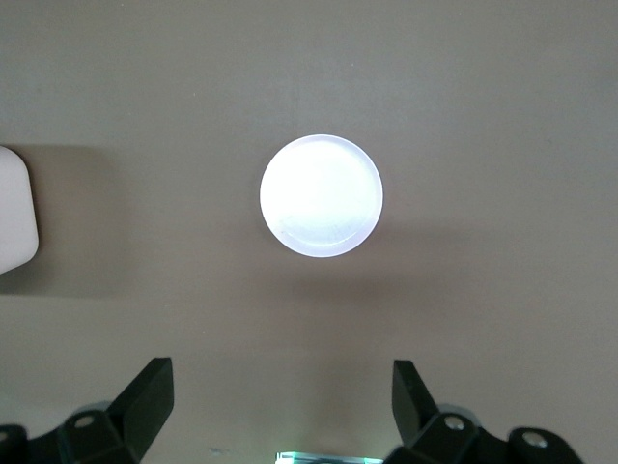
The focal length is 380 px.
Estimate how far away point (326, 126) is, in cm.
56.4
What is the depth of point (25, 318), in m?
0.67
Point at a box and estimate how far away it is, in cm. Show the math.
Position in the image: (14, 217)
Opposite edges: (19, 156), (19, 266)
Span in the image = 266 − 156 = 110 px
True span ≈ 17.7 cm
Depth = focal length × true span ÷ span in the image = 380 × 17.7 ÷ 110 = 61.1 cm
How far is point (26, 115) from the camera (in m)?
0.59
